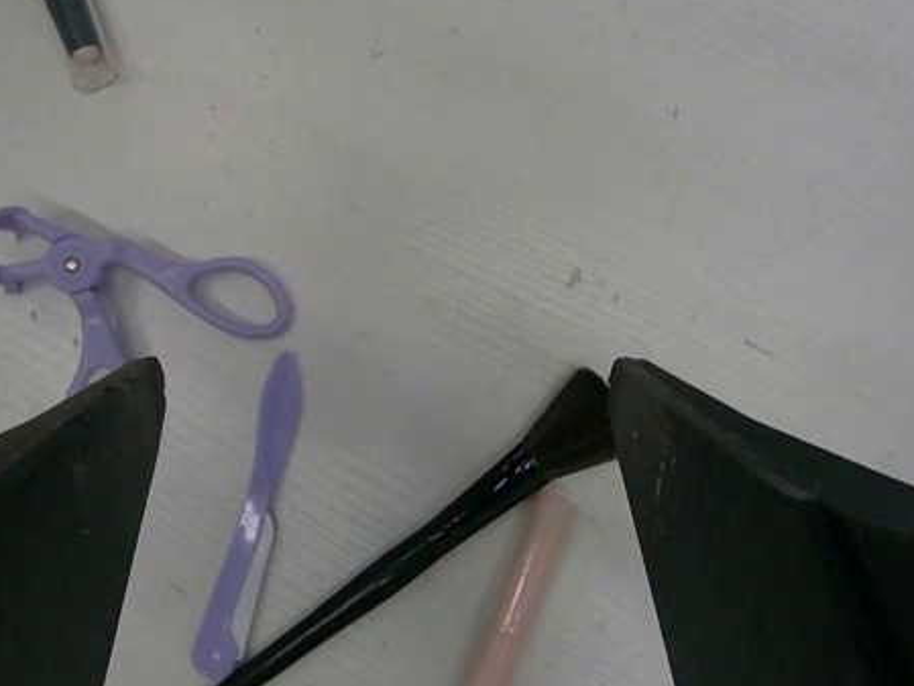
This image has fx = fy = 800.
When the gripper slides sideways to push the lilac blade at pixel (251, 516), which side of the gripper trails, left or right, from the camera's view? Return JSON.

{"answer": "right"}

If a cloth were dragged sideways across the view toward the left, which would be the final one it met, the lilac blade at pixel (251, 516) or the long black brush at pixel (404, 577)? Return JSON.

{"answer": "the lilac blade"}

If this image were a map with north pointing down, which of the lilac blade at pixel (251, 516) or the pink stick at pixel (505, 627) would lie further north? Return JSON.

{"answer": "the pink stick"}

